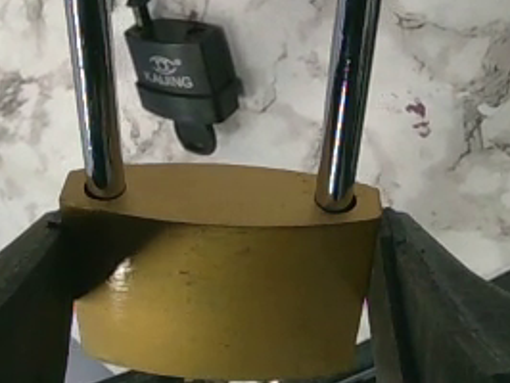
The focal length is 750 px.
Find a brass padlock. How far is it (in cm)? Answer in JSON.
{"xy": [225, 270], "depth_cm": 13.2}
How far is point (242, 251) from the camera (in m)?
0.130
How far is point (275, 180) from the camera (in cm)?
14.1
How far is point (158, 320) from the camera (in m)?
0.141
